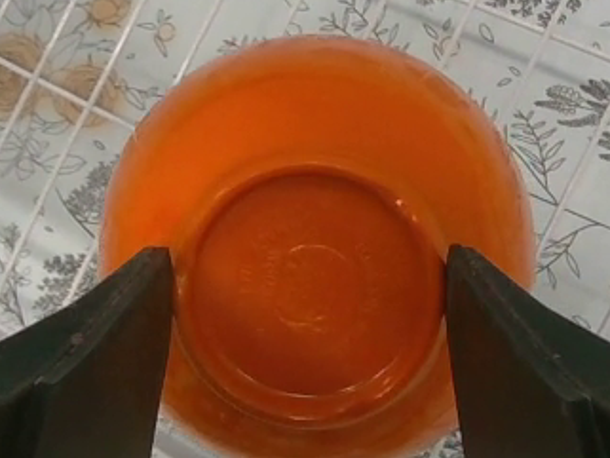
Find the distance between the spot at (114, 48) and the camera. In millimeters, please. Just the number.
Answer: 312
How far from the spot at (268, 430) is the spot at (538, 282)? In millimeters, please. Just the number.
Answer: 141
Estimate the camera's range to the spot at (538, 282). In millimeters, please. Just the number.
Answer: 267
Next: the spot at (533, 335) or the spot at (242, 63), which is closer to the camera?
Answer: spot at (533, 335)
